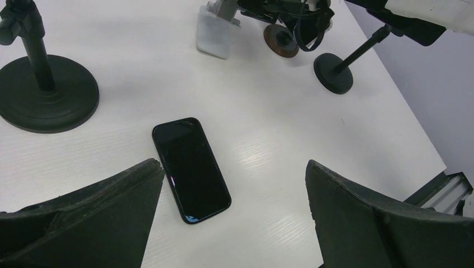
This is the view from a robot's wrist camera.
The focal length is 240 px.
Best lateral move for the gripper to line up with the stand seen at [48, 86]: left.
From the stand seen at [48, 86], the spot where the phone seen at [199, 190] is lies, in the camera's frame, 17.9 centimetres right, 13.8 centimetres down and 5.0 centimetres forward.
